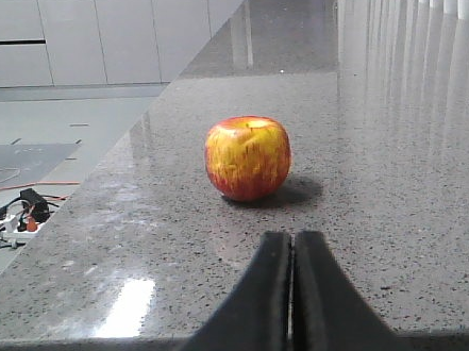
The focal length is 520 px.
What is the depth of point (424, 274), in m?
0.341
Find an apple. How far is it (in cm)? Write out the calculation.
Pixel: (248, 157)
Edges: (205, 159), (290, 159)
Apparent size = 290 - 205 = 85 px
True size ≈ 7.0 cm
Distance from the camera = focal length · true size / apparent size = 520 · 7.0 / 85 = 42.8 cm
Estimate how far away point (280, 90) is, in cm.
79.9
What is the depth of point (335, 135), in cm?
60.0
